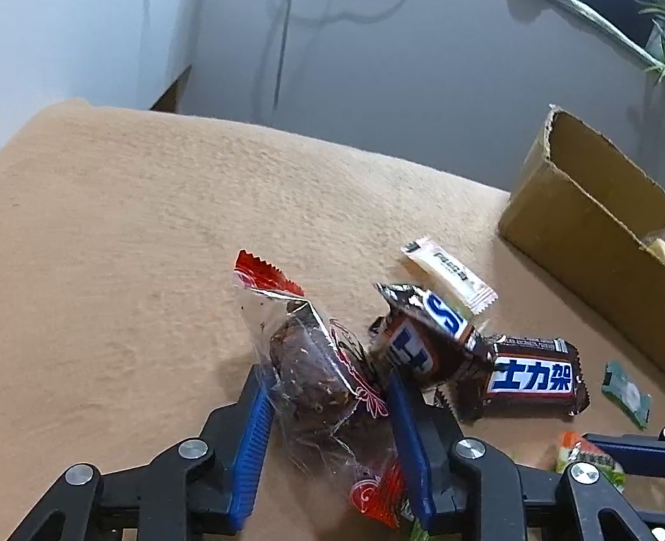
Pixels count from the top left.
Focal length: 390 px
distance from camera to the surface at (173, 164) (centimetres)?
19.6 cm.
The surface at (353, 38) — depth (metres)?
0.537 m.
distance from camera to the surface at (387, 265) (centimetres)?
19.0 cm.
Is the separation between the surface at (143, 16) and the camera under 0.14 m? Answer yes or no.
No.
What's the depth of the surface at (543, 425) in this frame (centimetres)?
15.4 cm.
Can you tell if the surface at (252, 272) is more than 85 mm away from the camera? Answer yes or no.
Yes.
